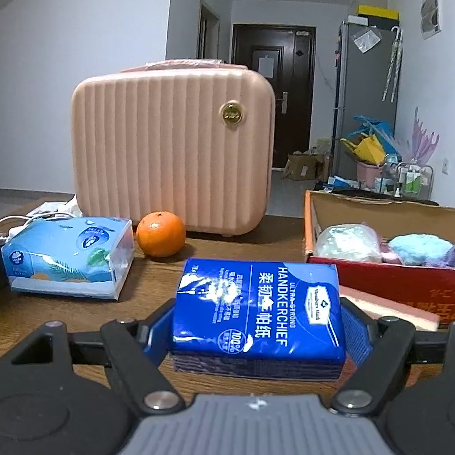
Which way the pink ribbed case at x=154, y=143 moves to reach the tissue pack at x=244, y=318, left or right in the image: right.
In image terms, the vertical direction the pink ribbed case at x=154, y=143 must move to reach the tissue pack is down.
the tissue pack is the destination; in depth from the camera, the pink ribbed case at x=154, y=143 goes closer
